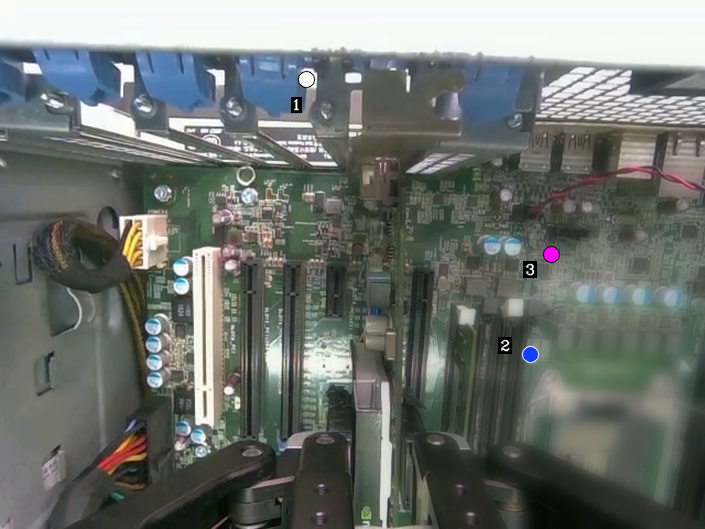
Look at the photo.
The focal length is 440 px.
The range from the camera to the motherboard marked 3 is 20.6 centimeters.
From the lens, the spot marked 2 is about 21.3 centimeters away.
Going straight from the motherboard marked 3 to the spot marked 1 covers 15.9 centimeters.
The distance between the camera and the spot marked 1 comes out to 9.2 centimeters.
